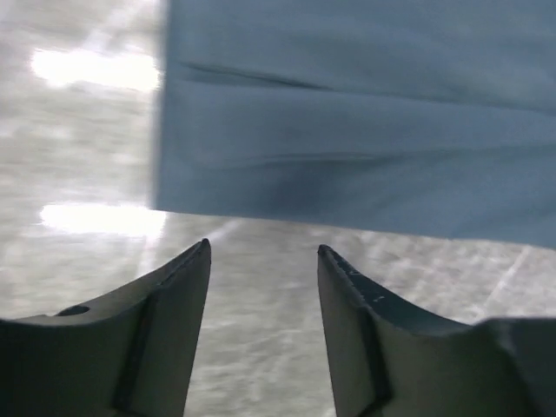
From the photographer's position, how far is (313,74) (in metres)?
0.215

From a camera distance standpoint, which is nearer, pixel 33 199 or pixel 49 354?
pixel 49 354

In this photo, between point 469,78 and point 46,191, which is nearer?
point 46,191

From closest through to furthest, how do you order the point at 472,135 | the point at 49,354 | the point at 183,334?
1. the point at 49,354
2. the point at 183,334
3. the point at 472,135

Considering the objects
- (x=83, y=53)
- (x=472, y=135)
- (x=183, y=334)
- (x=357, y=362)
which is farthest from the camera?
(x=472, y=135)

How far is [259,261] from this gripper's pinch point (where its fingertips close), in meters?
0.101

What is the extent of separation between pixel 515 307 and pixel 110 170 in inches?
14.04

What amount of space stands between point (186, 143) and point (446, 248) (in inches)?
8.52

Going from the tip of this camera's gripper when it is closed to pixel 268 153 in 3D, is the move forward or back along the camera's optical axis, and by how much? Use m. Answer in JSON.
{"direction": "forward", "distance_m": 0.075}

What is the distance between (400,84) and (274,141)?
9.3 centimetres

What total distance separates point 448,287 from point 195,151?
23.4 centimetres

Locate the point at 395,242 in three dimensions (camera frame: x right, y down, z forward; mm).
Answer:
(93, 25, 264)

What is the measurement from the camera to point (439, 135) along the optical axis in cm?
24.4

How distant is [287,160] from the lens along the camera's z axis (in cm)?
22.8

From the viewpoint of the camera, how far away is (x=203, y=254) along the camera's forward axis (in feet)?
0.445

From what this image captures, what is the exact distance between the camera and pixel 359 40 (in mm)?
214

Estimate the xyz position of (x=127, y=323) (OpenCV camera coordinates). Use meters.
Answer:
(-0.031, 0.023, 0.069)

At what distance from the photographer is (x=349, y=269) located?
111mm

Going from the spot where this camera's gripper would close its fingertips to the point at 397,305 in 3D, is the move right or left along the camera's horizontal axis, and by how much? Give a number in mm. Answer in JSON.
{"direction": "right", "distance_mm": 35}

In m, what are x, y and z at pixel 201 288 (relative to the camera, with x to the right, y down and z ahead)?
(-0.030, 0.031, 0.134)

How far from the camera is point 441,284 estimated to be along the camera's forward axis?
28.5 cm

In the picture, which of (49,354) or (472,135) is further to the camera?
(472,135)

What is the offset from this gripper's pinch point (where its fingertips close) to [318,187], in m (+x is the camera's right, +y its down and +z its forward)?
(0.035, -0.034, 0.088)

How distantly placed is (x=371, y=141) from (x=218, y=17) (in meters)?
0.124

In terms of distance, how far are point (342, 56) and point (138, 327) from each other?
20.1 centimetres

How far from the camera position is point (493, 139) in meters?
0.253

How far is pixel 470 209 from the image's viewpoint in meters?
0.267
